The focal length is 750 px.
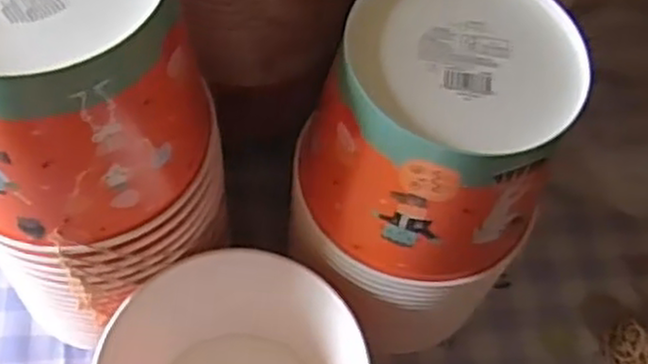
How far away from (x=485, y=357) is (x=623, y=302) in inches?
5.18

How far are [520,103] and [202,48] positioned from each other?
0.224m

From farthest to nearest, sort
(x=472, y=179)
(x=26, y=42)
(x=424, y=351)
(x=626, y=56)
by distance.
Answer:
1. (x=626, y=56)
2. (x=424, y=351)
3. (x=472, y=179)
4. (x=26, y=42)

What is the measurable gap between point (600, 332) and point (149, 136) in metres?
0.426

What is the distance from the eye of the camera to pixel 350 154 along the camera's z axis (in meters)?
0.415

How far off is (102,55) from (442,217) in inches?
7.80

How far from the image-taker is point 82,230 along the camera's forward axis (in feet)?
1.337

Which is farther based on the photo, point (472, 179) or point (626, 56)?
point (626, 56)

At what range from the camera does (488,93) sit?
15.53 inches

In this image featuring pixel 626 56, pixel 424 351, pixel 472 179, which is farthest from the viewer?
pixel 626 56

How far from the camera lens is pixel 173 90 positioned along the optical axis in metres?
0.383

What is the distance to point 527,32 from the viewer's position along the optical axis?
40.9 centimetres

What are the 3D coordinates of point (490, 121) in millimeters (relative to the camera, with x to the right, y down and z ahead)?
(85, -31, 383)

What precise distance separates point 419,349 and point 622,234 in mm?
217

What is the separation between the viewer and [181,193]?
0.445 meters

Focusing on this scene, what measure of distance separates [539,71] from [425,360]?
29.2cm

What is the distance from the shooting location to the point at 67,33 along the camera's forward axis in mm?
334

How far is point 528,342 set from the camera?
61.8 centimetres

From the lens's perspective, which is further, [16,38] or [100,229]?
[100,229]

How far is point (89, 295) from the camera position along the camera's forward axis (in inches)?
18.41

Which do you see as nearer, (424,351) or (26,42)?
(26,42)

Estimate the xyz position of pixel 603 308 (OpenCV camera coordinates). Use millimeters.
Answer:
(235, 106, 635)

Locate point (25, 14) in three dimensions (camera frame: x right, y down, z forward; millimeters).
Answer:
(-138, -78, 343)
